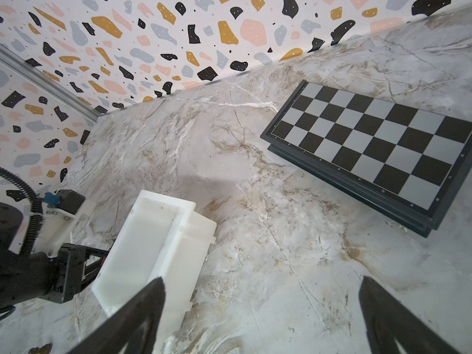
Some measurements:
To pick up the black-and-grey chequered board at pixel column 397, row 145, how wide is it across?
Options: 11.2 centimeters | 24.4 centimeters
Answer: 11.2 centimeters
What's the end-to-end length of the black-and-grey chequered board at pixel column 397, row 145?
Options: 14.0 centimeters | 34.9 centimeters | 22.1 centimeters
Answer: 22.1 centimeters
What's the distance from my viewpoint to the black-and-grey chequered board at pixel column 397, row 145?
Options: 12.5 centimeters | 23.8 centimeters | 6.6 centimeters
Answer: 23.8 centimeters
